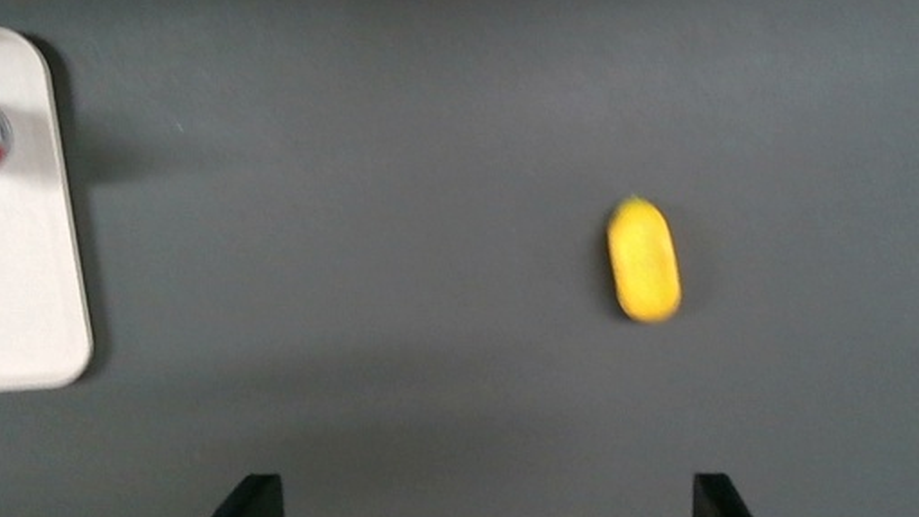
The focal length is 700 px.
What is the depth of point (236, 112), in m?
0.51
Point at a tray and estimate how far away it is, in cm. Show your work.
Position in the image: (11, 285)
Opposite edges: (17, 33), (17, 390)
Size in the image = 390 - 33 = 357 px
True size ~ 27.1 cm
Depth = focal length * true size / size in the image = 700 * 27.1 / 357 = 53.1 cm
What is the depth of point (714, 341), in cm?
53.6
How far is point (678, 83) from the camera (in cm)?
51.1
